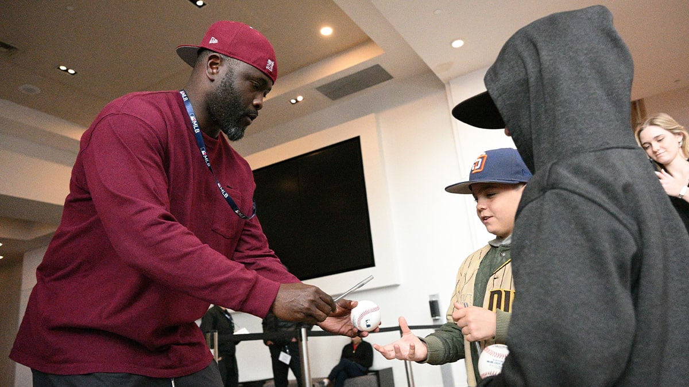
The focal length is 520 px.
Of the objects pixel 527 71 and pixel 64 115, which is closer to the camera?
pixel 527 71

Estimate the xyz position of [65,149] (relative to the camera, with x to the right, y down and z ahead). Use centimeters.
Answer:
(-457, -72, 852)

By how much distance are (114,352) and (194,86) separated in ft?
3.23

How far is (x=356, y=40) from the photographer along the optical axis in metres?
7.19

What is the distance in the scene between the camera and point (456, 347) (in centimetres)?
206

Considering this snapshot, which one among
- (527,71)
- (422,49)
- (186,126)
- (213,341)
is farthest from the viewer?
(422,49)

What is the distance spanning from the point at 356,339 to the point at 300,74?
153 inches

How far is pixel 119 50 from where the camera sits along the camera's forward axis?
691 cm

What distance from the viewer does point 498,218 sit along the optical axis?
216 cm

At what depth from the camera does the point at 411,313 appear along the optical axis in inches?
272

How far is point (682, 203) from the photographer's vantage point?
2.97 meters

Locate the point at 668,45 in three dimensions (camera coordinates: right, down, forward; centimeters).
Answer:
(408, -187, 656)

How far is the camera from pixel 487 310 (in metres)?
1.48

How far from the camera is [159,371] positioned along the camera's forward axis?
4.95 feet

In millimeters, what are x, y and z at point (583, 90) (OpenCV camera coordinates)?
(402, -173, 875)

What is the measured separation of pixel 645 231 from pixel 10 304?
14716 millimetres

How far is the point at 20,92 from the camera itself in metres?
7.43

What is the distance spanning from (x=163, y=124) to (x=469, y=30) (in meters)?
4.91

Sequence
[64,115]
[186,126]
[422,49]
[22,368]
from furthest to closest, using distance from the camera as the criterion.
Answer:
[22,368] → [64,115] → [422,49] → [186,126]

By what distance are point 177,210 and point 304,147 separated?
6654 millimetres

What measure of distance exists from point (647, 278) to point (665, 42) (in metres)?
7.00

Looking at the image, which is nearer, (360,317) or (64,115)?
(360,317)

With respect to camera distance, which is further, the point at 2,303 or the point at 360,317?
the point at 2,303
